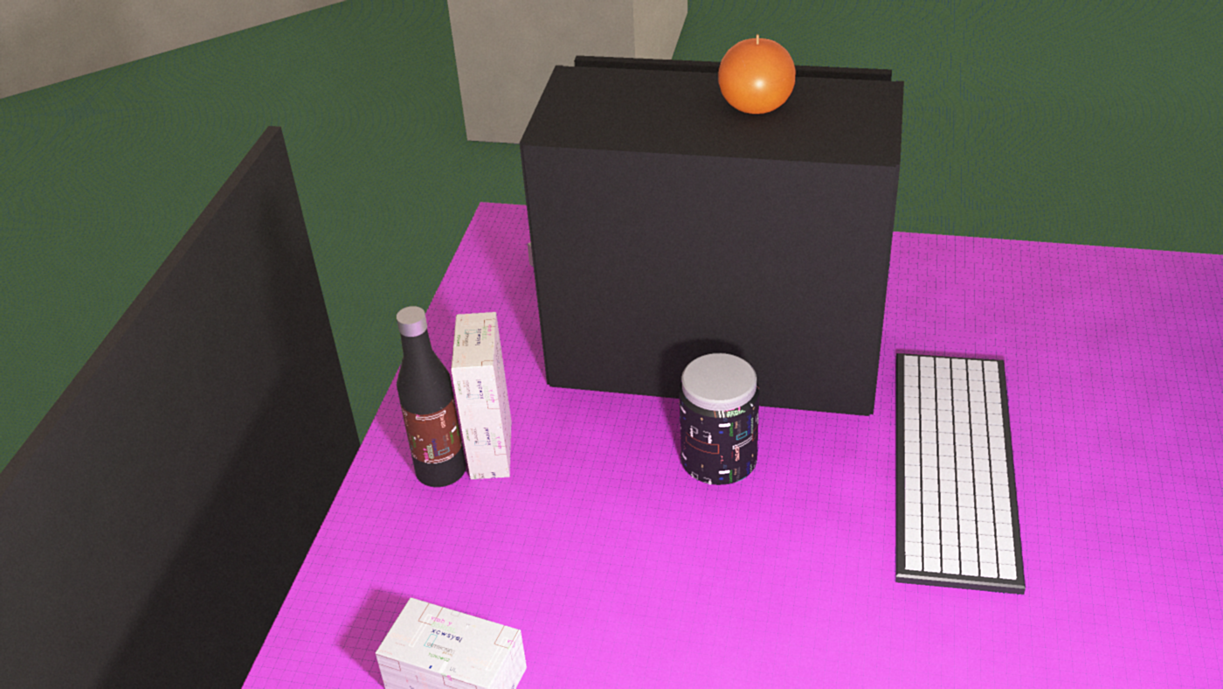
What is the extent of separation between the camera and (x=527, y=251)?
1834 millimetres

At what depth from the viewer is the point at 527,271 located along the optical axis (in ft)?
5.90

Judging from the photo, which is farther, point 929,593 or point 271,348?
point 271,348

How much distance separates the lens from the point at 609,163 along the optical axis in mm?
1379

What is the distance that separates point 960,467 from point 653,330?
15.01 inches

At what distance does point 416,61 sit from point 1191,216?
2171mm

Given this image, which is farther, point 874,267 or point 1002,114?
point 1002,114

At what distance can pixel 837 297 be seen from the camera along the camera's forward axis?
4.710ft

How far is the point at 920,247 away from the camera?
1792mm

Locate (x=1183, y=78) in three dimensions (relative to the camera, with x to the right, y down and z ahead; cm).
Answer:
(156.3, -72.7, 352.4)

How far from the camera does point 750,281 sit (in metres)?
1.44

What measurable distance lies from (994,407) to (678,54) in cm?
246.1

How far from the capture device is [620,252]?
1.45 metres

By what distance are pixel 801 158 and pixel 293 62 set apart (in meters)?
2.86

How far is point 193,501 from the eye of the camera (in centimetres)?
177.6

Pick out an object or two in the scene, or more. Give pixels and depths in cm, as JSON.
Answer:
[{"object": "keyboard", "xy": [955, 476], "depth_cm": 143.9}, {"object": "jar", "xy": [719, 419], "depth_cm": 139.3}]

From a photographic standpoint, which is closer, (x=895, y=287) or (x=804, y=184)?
(x=804, y=184)

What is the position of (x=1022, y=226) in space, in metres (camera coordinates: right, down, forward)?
(0.969, -0.277, 3.039)
